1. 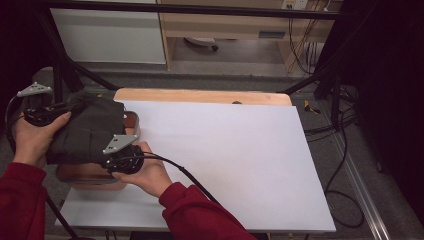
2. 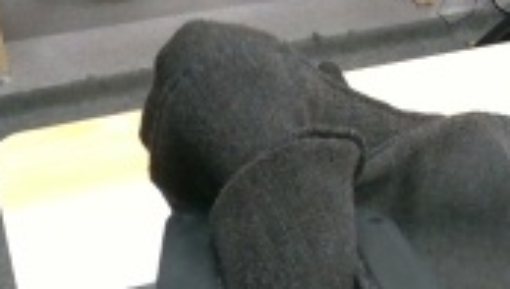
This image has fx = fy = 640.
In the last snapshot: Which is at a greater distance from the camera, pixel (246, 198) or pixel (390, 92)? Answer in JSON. {"result": "pixel (390, 92)"}
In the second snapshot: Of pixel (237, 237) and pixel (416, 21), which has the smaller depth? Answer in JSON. {"result": "pixel (237, 237)"}
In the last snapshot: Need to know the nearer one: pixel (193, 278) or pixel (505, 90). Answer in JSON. {"result": "pixel (193, 278)"}
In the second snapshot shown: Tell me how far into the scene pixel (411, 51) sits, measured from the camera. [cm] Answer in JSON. {"result_cm": 168.6}
